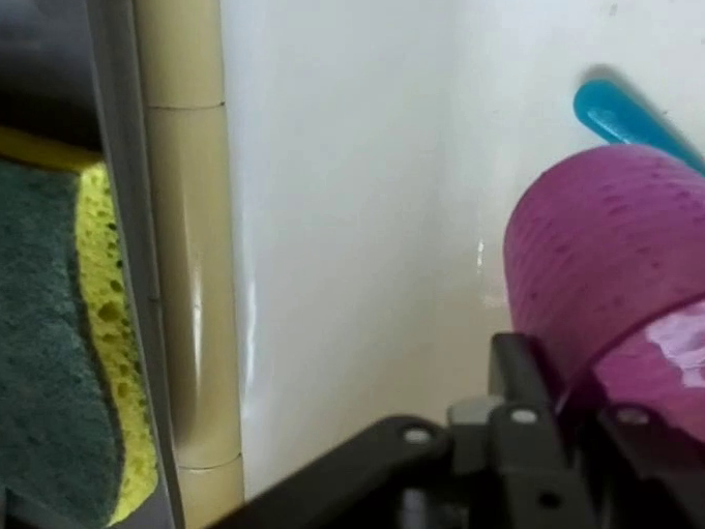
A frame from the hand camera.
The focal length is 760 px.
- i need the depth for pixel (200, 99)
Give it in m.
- 0.273 meters
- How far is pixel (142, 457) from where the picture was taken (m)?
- 0.239 meters
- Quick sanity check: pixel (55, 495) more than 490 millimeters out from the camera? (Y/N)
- N
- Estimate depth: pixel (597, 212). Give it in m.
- 0.162 meters
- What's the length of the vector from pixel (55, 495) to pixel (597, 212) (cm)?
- 18.8 centimeters
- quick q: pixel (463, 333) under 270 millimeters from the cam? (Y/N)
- N
